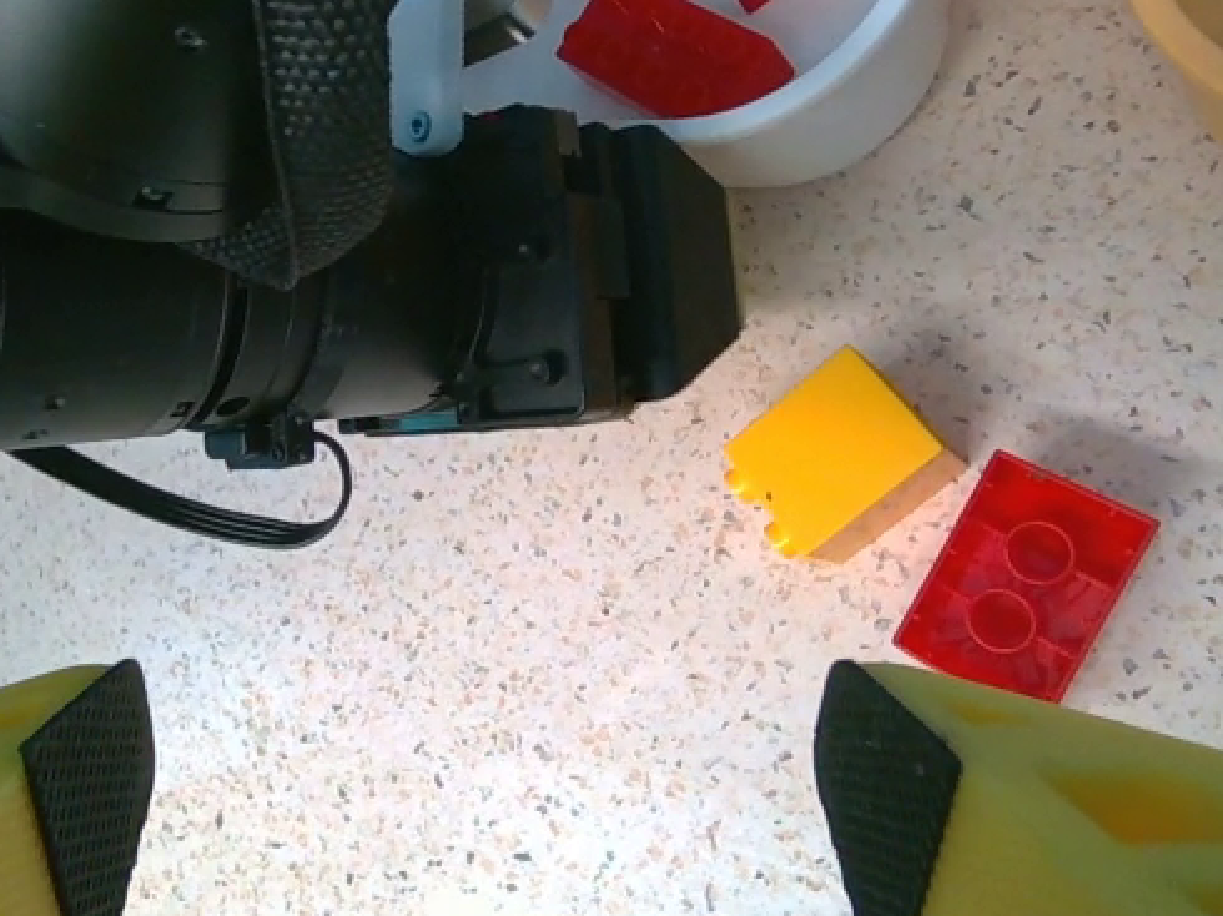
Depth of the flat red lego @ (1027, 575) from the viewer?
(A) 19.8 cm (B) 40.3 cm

A

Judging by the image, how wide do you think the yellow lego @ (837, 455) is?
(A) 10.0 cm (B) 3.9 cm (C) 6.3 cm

B

